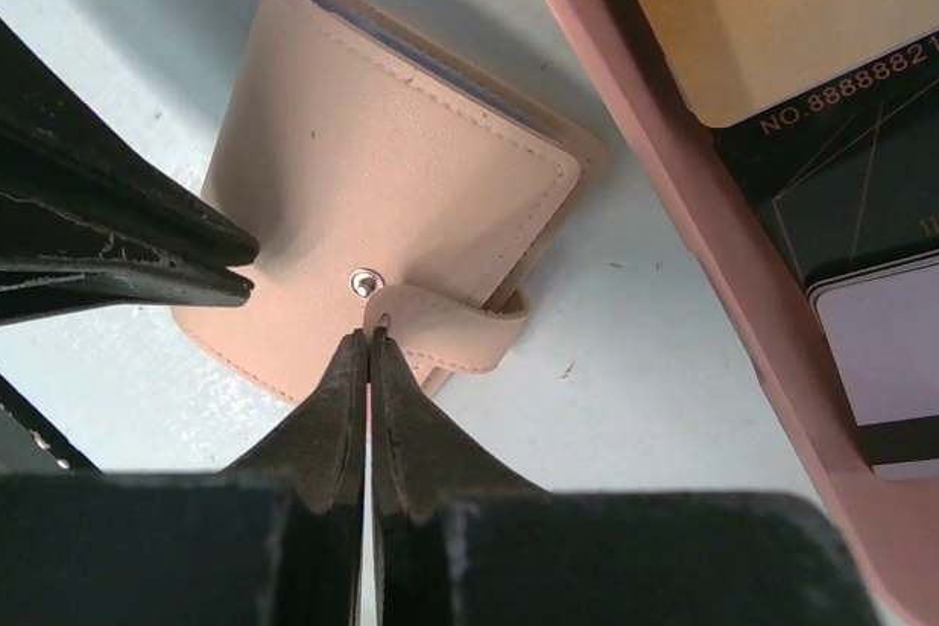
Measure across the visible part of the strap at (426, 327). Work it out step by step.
Actual size ≈ 3.7 cm
Edge pixels: (363, 325), (521, 332)
Size in pixels = √((521 − 363)² + (332 − 325)²) = 158 px
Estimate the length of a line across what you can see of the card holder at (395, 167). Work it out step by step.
Actual size ≈ 8.1 cm
Edge pixels: (216, 144), (527, 303)
Size in pixels = √((527 − 216)² + (303 − 144)²) = 349 px
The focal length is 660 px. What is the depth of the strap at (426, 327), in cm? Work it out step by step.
Distance from the camera = focal length × actual size / size in pixels = 660 × 3.7 / 158 = 15.5 cm
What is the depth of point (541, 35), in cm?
12.9
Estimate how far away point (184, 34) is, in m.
0.158
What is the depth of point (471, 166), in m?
0.130
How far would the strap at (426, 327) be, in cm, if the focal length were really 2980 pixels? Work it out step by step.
Distance from the camera = focal length × actual size / size in pixels = 2980 × 3.7 / 158 = 69.8 cm
